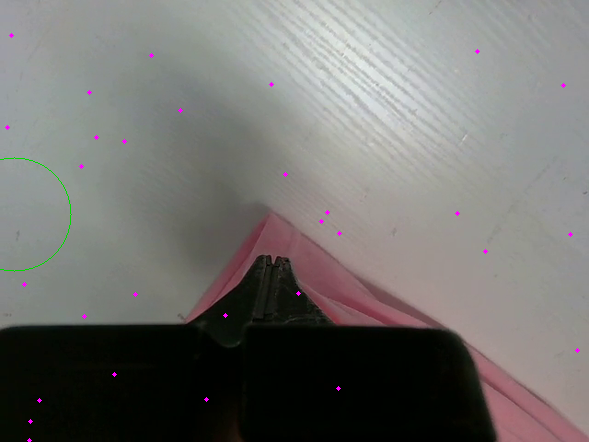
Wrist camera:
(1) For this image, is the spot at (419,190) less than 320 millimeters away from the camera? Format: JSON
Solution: {"result": true}
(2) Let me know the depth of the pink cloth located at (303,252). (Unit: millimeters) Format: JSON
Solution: {"result_mm": 232}
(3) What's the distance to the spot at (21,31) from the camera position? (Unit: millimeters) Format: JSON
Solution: {"result_mm": 186}
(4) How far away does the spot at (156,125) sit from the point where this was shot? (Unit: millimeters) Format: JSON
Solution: {"result_mm": 204}
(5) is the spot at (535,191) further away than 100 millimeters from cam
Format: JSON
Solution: {"result": true}
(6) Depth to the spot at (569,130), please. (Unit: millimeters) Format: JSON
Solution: {"result_mm": 207}
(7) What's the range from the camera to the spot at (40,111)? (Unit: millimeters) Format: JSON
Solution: {"result_mm": 201}
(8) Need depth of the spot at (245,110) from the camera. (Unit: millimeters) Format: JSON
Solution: {"result_mm": 201}
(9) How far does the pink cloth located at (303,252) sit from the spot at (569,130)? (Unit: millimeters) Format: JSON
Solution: {"result_mm": 171}
